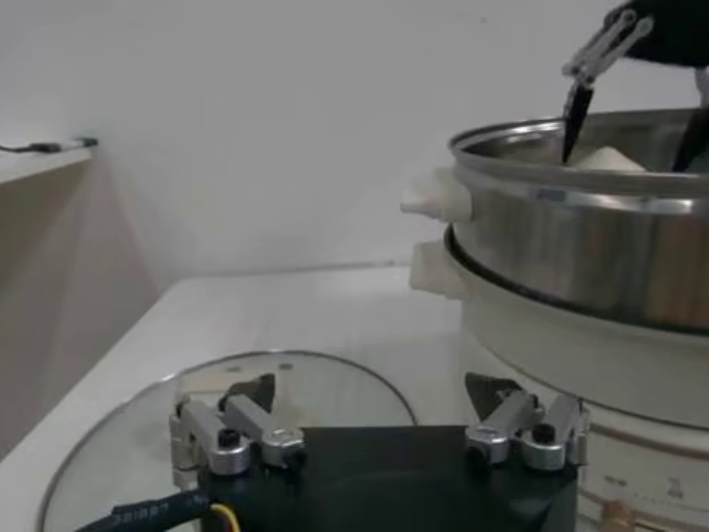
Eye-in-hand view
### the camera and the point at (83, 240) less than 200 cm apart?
Yes.

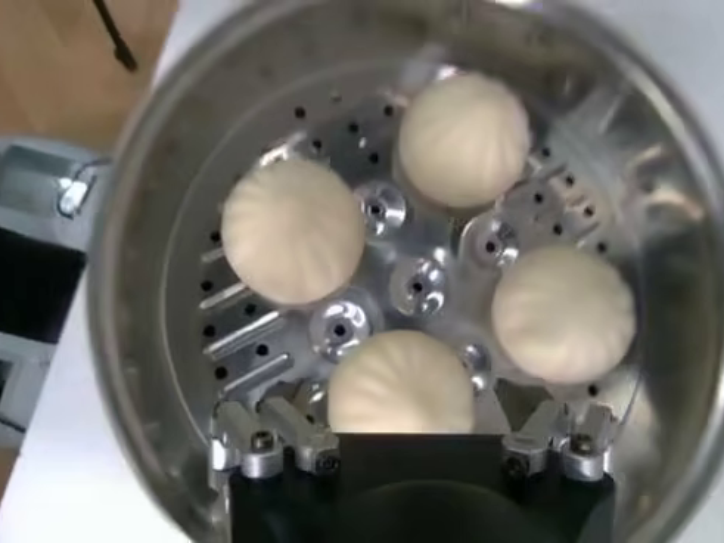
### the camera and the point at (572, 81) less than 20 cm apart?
No.

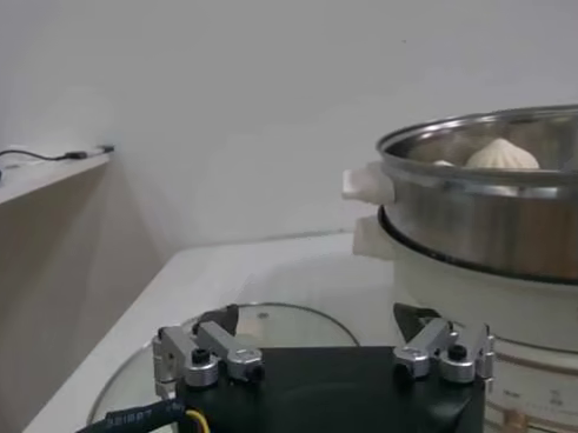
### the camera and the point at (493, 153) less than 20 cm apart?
No.

